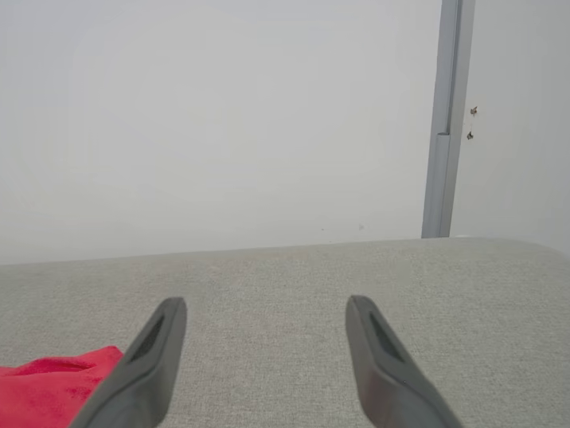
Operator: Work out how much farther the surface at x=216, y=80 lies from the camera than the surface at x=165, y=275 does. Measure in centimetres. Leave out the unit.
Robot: 16.4
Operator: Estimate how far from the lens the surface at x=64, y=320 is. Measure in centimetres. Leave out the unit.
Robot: 35.6
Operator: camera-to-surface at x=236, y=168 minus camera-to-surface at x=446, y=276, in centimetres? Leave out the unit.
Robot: 24.7
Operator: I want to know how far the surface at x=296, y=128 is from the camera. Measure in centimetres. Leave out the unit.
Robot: 62.6
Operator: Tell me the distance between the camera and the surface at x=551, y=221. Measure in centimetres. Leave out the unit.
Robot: 75.5
